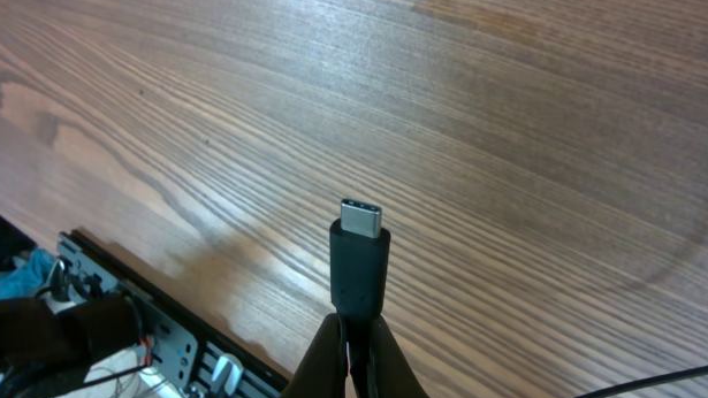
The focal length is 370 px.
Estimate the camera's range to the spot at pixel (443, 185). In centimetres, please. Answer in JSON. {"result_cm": 28}
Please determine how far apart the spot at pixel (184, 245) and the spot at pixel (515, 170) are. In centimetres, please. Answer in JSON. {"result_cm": 33}
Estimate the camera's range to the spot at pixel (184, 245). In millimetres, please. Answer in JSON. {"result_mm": 397}
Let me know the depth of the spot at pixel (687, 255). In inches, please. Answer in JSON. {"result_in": 9}
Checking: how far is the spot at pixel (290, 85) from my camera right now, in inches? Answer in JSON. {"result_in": 13}
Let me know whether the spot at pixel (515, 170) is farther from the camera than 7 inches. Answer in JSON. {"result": true}
